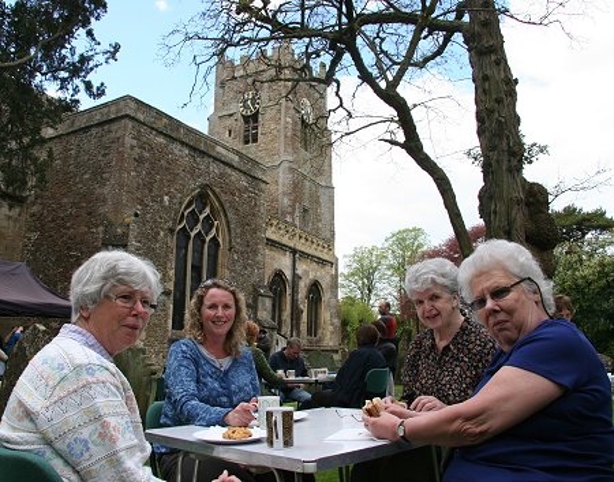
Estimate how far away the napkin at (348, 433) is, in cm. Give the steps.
Edges: (325, 439), (376, 439)
Real size: about 23.0 cm
Size in pixels = 376 - 325 = 51 px
Focal length: about 540 px
Depth = focal length * real size / size in pixels = 540 * 23.0 / 51 = 243.5 cm
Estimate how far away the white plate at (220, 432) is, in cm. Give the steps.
Edges: (193, 434), (265, 436)
Real size: about 31.6 cm
Size in pixels = sqrt((265 - 193)^2 + (436 - 434)^2) = 72 px
Depth = focal length * real size / size in pixels = 540 * 31.6 / 72 = 237.0 cm
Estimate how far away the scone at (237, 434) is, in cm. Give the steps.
Edges: (222, 434), (252, 434)
Real size: about 12.8 cm
Size in pixels = 252 - 222 = 30 px
Depth = focal length * real size / size in pixels = 540 * 12.8 / 30 = 230.4 cm
